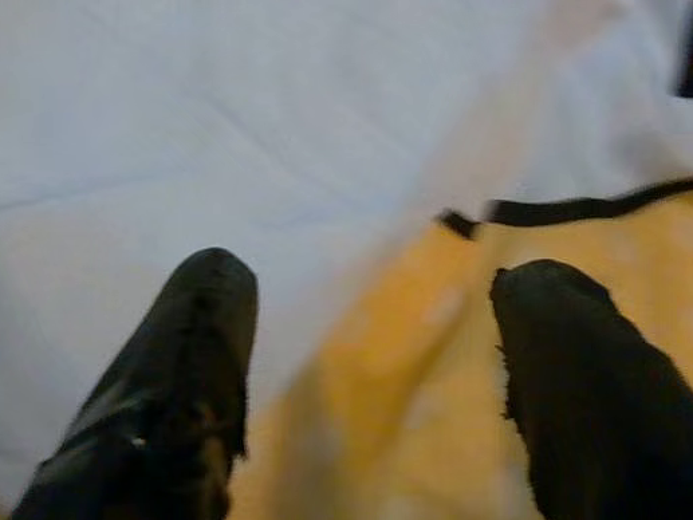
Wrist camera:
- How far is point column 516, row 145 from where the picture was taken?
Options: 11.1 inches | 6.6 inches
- 6.6 inches
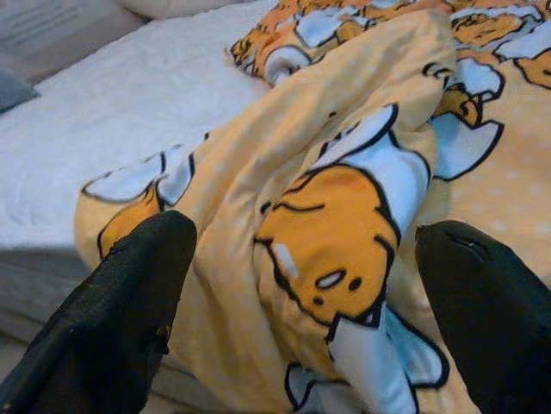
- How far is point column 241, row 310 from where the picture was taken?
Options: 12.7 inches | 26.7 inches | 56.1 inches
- 12.7 inches
